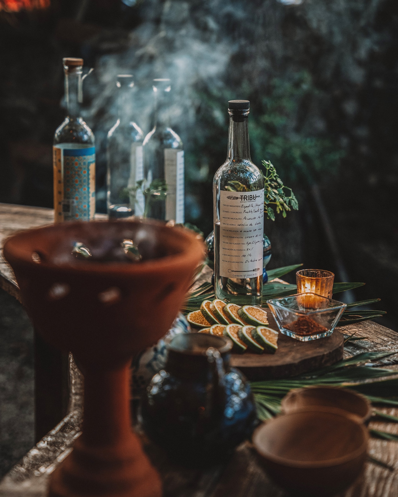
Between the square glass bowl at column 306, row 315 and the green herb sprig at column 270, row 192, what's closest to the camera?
square glass bowl
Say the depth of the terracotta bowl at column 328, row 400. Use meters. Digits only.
0.869
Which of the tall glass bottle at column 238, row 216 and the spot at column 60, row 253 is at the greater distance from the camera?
tall glass bottle at column 238, row 216
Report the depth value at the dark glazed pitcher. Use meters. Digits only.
0.809
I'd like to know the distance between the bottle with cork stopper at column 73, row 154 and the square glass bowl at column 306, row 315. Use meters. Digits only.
0.565
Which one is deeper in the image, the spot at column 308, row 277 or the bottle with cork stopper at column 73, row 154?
bottle with cork stopper at column 73, row 154
